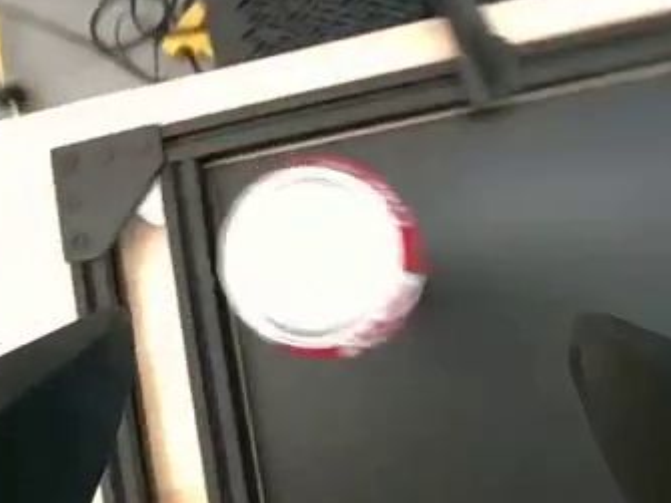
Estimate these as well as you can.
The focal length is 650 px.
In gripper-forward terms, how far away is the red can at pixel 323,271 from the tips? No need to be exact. 9cm.
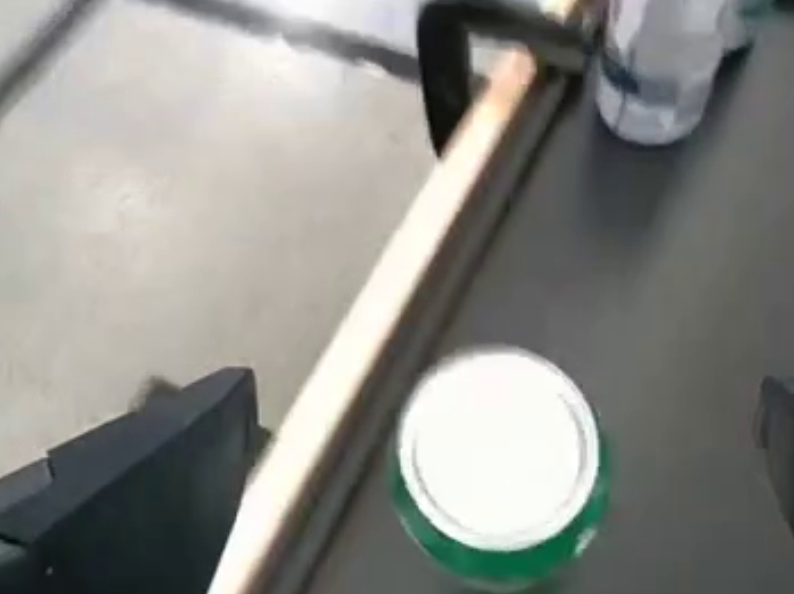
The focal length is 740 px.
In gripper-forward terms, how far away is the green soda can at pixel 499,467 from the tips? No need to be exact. 7cm.
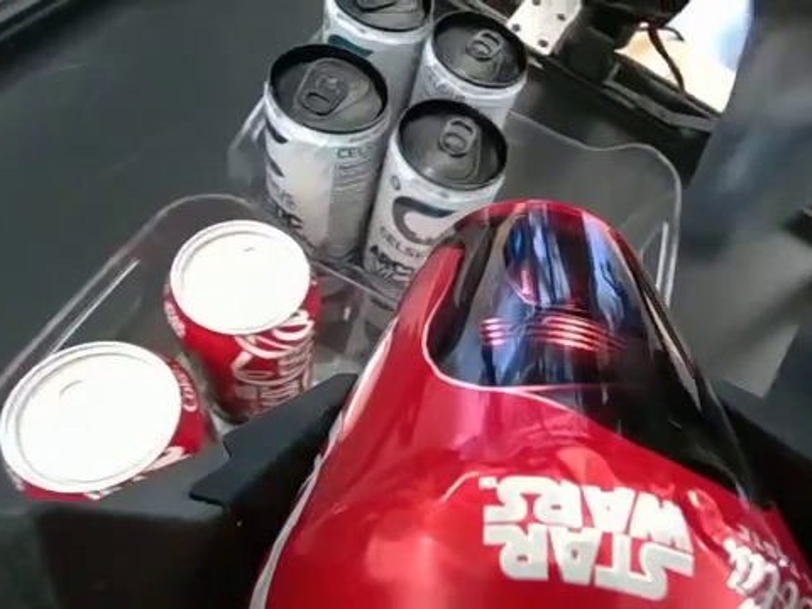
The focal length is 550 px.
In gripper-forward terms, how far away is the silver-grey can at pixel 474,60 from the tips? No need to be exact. 22cm.
